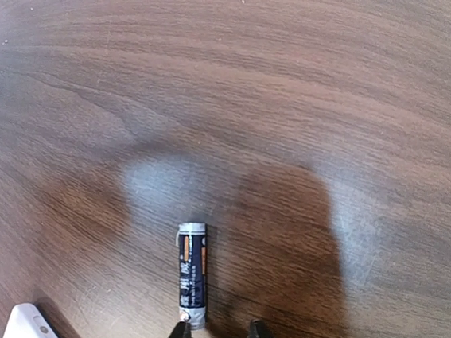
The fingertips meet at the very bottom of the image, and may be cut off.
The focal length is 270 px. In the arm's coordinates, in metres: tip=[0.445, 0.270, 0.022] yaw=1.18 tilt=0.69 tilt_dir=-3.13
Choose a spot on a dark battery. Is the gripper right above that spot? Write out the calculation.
Dark battery: pixel (192, 275)
Spot straight below the gripper: (224, 328)
Error right in the image: about -0.010 m
Error up in the image: about 0.023 m
Image right, in the arm's axes = (cos(yaw), sin(yaw)) = (cos(1.18), sin(1.18)) = (0.381, 0.925)
Image up, in the arm's axes = (-sin(yaw), cos(yaw)) = (-0.925, 0.381)
Move = error right * image right + error up * image up = -0.010 * (0.381, 0.925) + 0.023 * (-0.925, 0.381) = (-0.025, 0.000) m
New position = tip + move = (0.445, 0.270) + (-0.025, 0.000) = (0.420, 0.270) m
Distance to move = sqrt((-0.025)^2 + 0.000^2) = 0.025 m
Lined up (within 0.02 m)? 0.025 >= 0.02, so no
